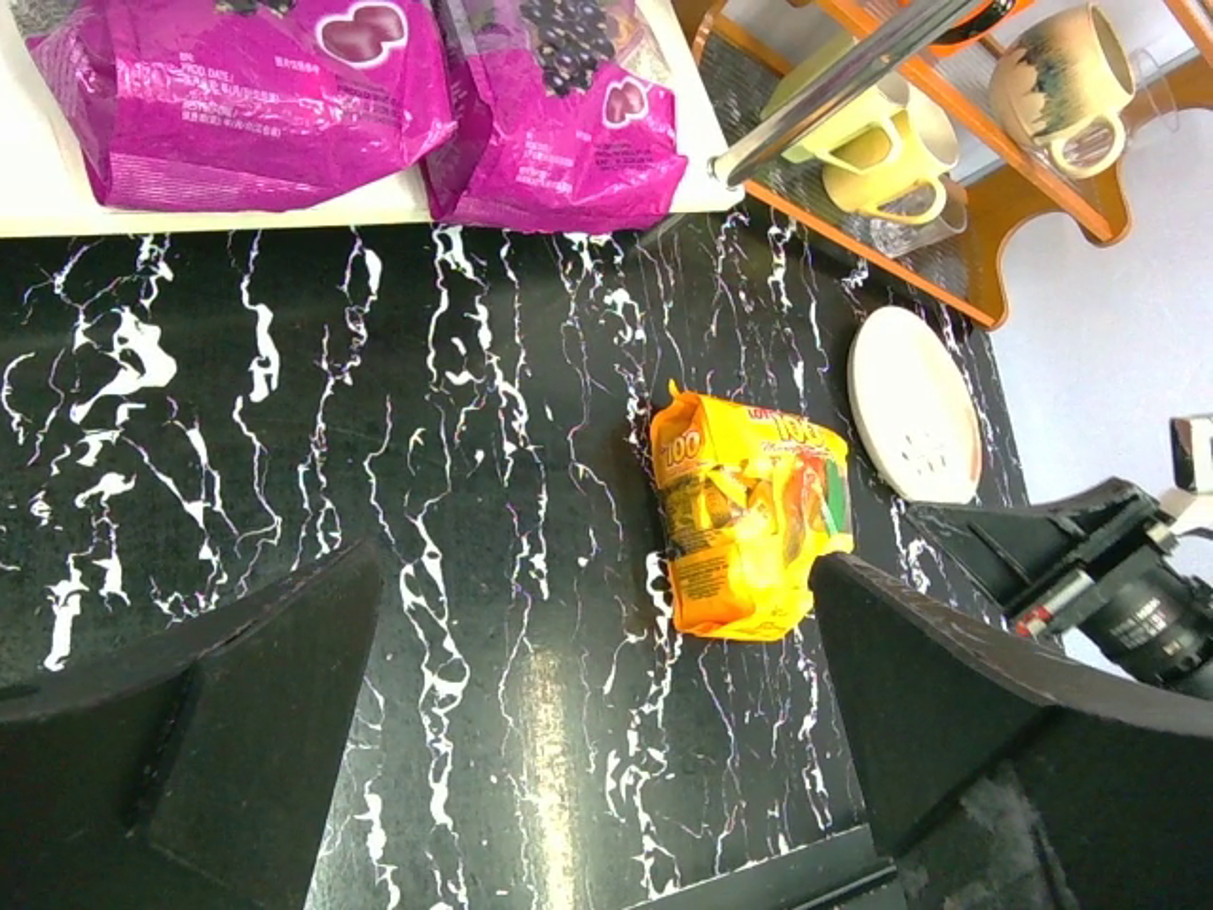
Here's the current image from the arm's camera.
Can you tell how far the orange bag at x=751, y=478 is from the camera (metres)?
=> 0.459 m
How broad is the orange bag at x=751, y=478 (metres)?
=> 0.128 m
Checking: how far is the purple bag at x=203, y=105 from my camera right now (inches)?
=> 9.8 in
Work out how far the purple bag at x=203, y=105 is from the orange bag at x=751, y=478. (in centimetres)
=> 33.6 cm
